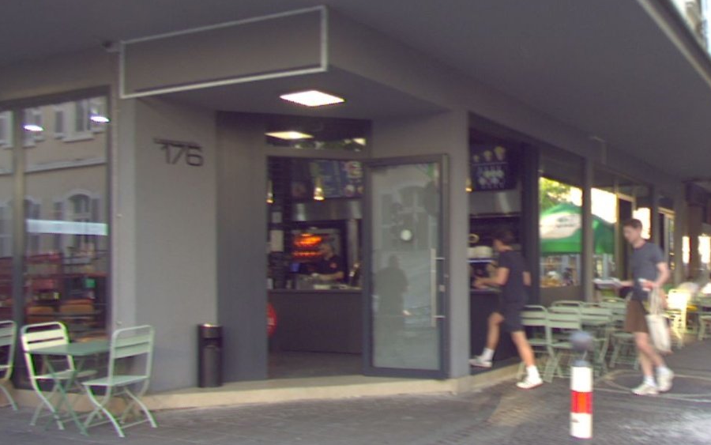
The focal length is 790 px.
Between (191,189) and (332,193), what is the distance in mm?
5172

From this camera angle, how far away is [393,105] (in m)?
8.25

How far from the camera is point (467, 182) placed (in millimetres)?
8521

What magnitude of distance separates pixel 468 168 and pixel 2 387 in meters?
5.18

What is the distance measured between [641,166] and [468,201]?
296 inches

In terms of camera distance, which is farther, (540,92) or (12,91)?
(540,92)

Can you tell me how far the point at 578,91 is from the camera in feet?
30.5

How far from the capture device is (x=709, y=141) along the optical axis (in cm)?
1236

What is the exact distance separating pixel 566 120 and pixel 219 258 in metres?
5.34

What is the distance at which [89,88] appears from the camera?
8.24 metres

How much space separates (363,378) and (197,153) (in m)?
2.86

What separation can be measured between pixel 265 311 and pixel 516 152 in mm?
4832

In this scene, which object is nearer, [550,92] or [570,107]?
[550,92]

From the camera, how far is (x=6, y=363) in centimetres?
845

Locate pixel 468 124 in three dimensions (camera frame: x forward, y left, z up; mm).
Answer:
(8663, -1249, 1049)

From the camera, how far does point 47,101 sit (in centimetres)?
860

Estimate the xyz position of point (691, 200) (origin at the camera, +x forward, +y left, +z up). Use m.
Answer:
(17.96, -8.05, 0.55)

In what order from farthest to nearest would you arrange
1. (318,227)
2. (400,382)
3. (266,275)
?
1. (318,227)
2. (266,275)
3. (400,382)

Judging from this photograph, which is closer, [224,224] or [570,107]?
[224,224]

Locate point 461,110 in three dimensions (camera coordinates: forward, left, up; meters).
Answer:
(8.54, -1.16, 1.18)

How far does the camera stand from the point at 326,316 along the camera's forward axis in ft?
37.8

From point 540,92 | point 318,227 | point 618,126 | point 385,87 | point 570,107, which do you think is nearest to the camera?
point 385,87

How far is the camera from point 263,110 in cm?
862
